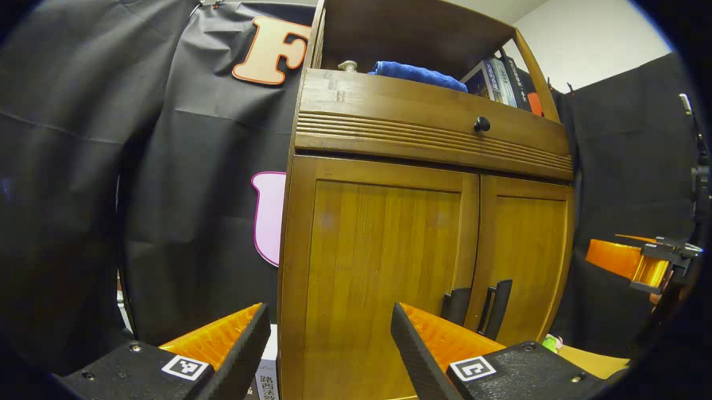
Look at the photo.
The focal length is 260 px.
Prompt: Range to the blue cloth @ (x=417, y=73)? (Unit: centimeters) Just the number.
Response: 36.9

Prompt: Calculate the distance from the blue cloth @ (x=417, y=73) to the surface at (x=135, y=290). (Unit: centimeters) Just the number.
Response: 76.8

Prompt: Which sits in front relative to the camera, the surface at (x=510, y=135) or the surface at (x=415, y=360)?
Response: surface at (x=415, y=360)

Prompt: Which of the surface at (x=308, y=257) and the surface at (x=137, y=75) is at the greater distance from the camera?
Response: surface at (x=137, y=75)

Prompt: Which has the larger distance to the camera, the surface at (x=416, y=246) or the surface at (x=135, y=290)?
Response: surface at (x=135, y=290)

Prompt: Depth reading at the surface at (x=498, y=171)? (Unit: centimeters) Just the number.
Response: 35.7

